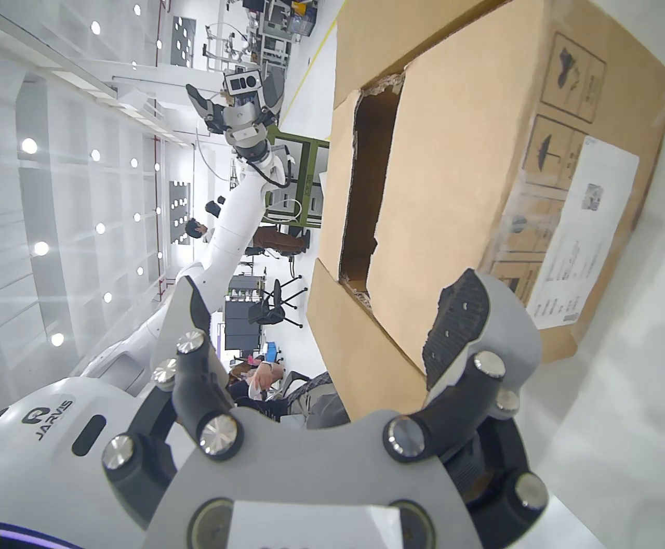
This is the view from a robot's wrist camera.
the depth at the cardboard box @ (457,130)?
14.6 cm
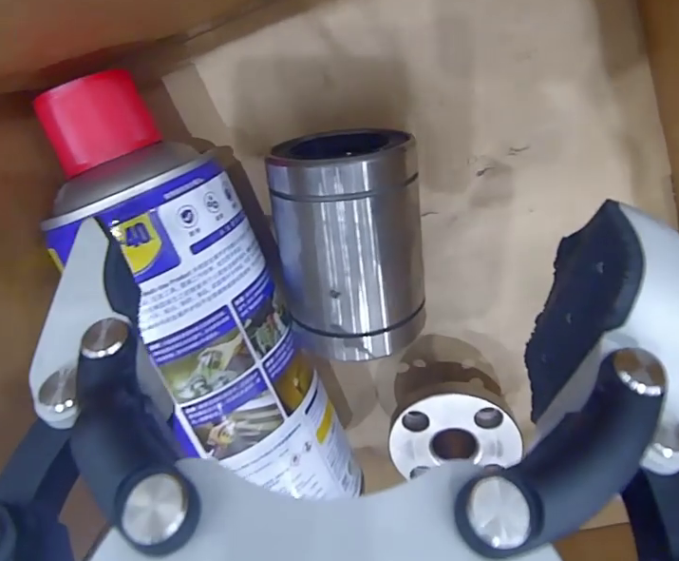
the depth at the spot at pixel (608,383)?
6.7 cm
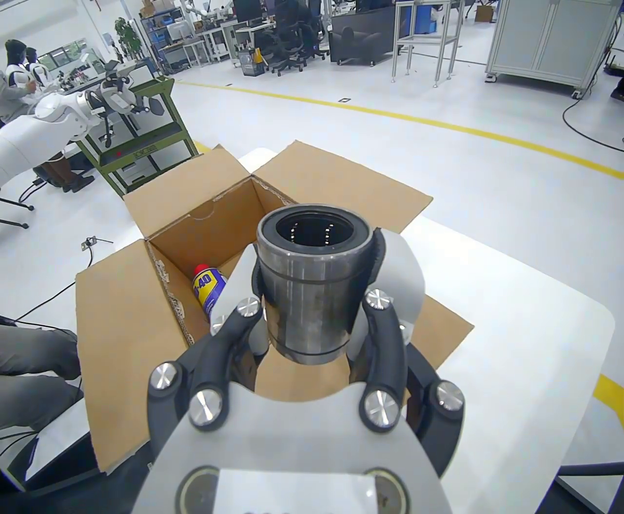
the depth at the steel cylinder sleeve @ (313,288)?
9.2 cm
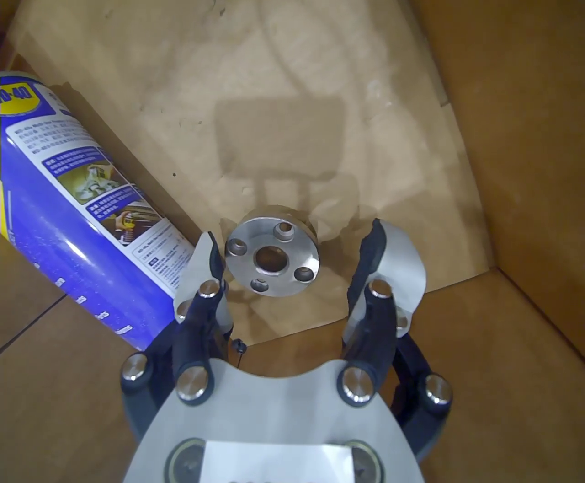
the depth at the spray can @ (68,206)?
9.2 cm
